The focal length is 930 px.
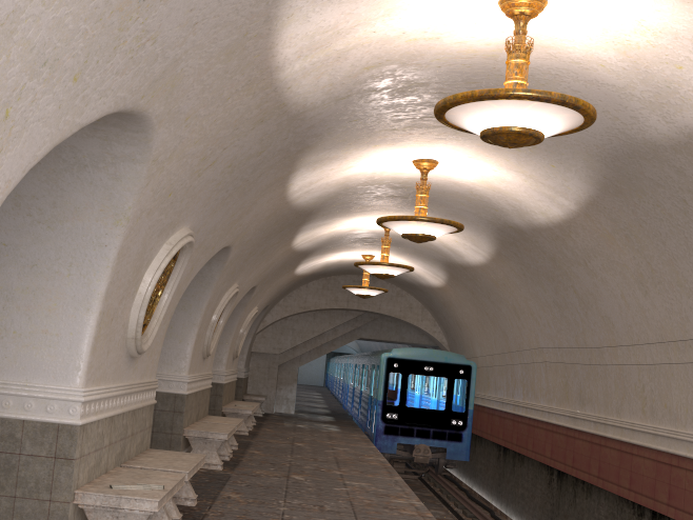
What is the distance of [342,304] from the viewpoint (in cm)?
2516

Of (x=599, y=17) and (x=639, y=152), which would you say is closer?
(x=599, y=17)

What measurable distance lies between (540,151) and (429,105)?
1476mm

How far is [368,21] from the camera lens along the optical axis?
6.16 meters

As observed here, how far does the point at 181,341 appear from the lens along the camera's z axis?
1241 cm

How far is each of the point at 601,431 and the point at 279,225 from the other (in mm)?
5117

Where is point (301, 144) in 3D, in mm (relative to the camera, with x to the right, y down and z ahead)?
(-425, -1084, 8830)

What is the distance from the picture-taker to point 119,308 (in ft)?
23.3

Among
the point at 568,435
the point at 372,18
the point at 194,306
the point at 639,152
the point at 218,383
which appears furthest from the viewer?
the point at 218,383

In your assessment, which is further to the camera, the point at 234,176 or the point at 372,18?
the point at 234,176

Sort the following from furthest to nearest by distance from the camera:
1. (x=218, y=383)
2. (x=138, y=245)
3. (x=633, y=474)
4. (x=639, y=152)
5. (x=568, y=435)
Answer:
1. (x=218, y=383)
2. (x=568, y=435)
3. (x=633, y=474)
4. (x=639, y=152)
5. (x=138, y=245)

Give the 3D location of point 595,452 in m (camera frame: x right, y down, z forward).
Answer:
(3.37, 2.61, 12.88)

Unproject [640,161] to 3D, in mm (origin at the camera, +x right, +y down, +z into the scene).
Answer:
(2544, -850, 8370)

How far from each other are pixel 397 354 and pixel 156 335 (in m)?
12.4

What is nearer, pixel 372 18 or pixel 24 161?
pixel 24 161

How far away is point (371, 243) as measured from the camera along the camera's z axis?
730 inches

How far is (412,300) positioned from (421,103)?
16.9 meters

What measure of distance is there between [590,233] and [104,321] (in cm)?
614

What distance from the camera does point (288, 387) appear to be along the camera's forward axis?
2728 centimetres

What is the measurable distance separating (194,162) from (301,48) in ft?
4.10

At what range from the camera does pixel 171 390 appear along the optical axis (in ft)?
40.5

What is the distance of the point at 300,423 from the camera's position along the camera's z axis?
76.5ft

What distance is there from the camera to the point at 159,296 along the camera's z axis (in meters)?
8.48
